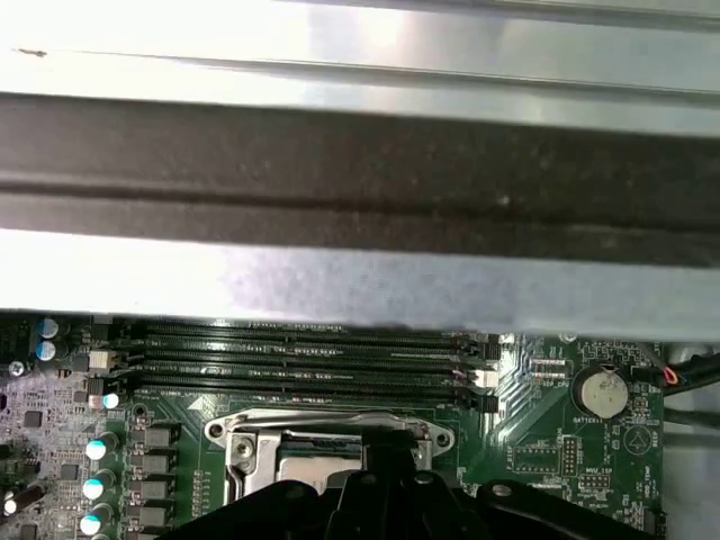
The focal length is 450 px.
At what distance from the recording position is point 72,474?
179mm

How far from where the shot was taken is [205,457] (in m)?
0.182

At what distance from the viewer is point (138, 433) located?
18.1cm

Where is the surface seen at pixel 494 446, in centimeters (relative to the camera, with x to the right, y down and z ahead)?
(5.7, 7.2, 18.7)

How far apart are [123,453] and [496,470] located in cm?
15.5

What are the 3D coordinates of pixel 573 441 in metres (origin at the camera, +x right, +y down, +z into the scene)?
(0.091, 0.071, 0.188)

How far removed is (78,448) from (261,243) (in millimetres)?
192

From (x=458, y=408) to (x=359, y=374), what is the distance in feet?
0.146

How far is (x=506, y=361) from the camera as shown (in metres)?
0.189

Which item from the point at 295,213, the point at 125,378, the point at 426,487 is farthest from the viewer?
the point at 125,378

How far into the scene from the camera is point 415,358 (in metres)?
0.186

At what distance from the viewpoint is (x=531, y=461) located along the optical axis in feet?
0.614

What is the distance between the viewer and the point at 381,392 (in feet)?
0.605

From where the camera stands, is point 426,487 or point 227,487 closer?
point 426,487

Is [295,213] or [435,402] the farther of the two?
[435,402]

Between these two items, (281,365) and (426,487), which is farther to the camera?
(281,365)

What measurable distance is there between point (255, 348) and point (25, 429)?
0.100 metres

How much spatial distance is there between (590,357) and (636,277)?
0.562 feet

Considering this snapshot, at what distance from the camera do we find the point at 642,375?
18.9cm

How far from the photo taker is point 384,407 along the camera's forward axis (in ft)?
0.605

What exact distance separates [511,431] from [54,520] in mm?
191

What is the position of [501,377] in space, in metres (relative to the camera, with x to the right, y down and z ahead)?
(0.060, 0.043, 0.189)

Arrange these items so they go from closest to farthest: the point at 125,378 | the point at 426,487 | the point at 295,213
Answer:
1. the point at 295,213
2. the point at 426,487
3. the point at 125,378
